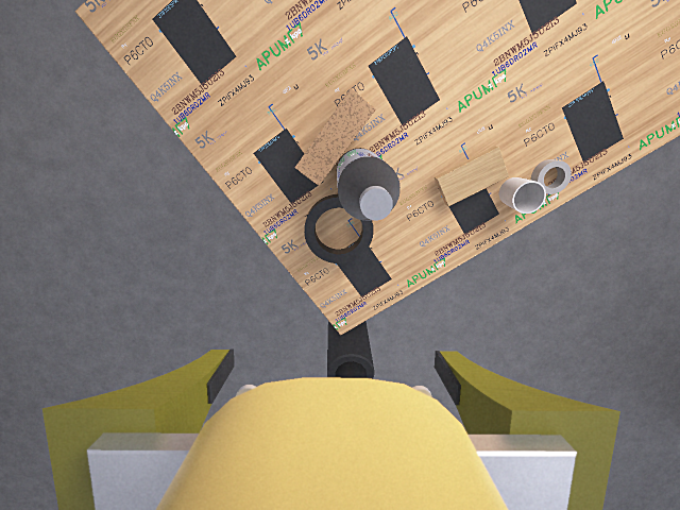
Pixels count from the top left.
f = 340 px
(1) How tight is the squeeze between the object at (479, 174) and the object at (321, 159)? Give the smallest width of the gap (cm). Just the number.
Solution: 13.6
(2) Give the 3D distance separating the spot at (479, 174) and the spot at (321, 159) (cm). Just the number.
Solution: 23.9
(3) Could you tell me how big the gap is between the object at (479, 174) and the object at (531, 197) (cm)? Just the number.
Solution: 0.9
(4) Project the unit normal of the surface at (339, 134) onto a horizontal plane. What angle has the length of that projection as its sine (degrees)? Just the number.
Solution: 0
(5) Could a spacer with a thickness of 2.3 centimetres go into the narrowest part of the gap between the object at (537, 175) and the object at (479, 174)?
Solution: Yes
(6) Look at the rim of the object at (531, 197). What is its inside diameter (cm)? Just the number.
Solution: 4.4
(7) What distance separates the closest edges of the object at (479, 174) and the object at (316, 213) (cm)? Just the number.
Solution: 11.3
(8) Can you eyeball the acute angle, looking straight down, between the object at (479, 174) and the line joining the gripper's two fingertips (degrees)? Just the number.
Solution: 29
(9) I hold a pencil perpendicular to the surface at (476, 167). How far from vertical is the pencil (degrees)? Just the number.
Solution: 1
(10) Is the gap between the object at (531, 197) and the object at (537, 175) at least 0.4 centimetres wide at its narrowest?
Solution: Yes
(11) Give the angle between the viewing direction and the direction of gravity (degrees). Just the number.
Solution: 22
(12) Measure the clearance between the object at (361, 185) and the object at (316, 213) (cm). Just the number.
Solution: 0.5
